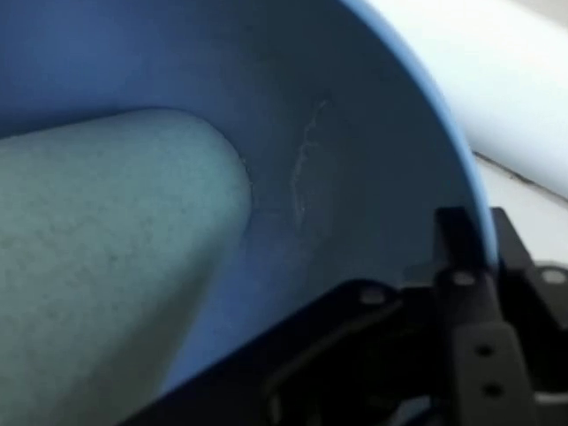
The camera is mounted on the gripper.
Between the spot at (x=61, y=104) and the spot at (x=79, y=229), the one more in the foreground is the spot at (x=79, y=229).
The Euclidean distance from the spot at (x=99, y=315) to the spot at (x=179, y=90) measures 103 millimetres.
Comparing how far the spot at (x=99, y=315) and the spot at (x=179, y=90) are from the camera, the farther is the spot at (x=179, y=90).
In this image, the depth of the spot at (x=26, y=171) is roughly 138 millimetres.
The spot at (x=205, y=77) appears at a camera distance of 204 millimetres.
